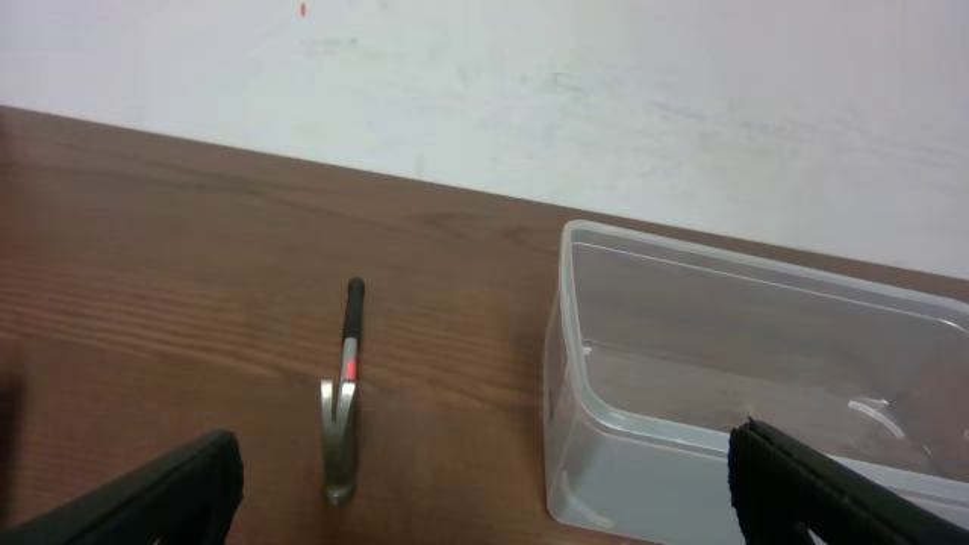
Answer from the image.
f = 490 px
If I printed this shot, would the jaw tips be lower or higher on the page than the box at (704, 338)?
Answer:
lower
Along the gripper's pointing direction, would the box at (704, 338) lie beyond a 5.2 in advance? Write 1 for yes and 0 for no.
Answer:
1
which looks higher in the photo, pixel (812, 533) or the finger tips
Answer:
the finger tips
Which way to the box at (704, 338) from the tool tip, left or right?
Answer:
right
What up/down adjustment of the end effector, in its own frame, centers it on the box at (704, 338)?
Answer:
down: 5.6 in
